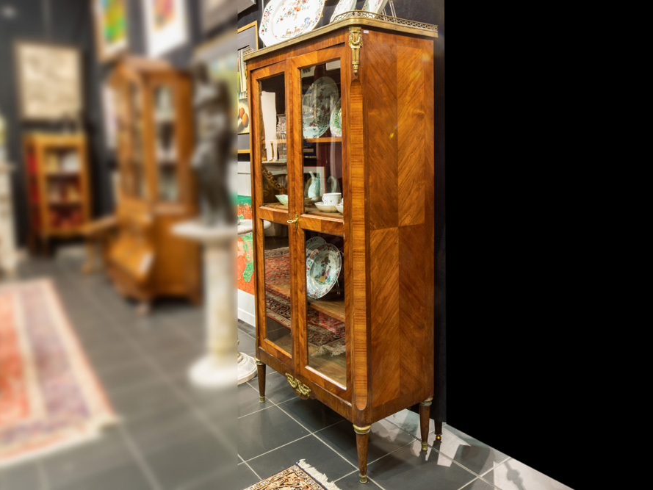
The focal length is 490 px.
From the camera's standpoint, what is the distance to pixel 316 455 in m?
2.14

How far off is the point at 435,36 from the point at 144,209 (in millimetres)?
1858

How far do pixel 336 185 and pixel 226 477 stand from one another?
1613mm

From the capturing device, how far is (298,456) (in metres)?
2.13

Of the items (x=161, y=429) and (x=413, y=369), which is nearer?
(x=161, y=429)

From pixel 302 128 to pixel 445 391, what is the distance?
1.31m

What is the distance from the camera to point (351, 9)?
1.87 metres

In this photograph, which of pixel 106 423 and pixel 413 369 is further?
pixel 413 369

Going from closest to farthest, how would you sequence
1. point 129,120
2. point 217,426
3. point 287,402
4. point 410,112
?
point 129,120, point 217,426, point 410,112, point 287,402

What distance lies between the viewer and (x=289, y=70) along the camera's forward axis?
2083mm

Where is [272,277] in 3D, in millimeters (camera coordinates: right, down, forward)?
(-268, 160, 2424)

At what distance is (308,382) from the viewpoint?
2195 millimetres

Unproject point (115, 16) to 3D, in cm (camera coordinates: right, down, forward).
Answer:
(-15, -16, 35)

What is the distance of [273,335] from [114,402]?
7.01ft

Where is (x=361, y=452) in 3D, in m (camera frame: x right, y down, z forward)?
(0.14, 0.82, 1.92)

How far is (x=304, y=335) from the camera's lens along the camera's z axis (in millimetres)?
2200

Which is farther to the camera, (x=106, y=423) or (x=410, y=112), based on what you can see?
(x=410, y=112)

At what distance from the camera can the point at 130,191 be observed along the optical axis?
1.09 feet

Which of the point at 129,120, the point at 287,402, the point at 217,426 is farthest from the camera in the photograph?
the point at 287,402

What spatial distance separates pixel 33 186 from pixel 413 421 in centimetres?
233

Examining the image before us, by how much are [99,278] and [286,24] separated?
7.17ft

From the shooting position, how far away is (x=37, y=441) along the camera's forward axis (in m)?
0.33

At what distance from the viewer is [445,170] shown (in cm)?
204
